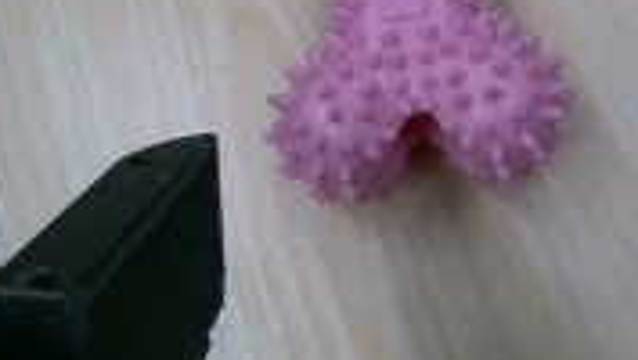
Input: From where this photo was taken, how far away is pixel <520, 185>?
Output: Roughly 16.3 cm.
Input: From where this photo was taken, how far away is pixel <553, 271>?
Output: Roughly 15.7 cm.
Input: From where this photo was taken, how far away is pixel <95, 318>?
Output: Roughly 6.9 cm.
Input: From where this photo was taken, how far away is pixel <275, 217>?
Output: Roughly 17.3 cm.
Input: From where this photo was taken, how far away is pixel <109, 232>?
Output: Roughly 7.7 cm.
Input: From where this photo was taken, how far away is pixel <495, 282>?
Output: Roughly 16.0 cm.
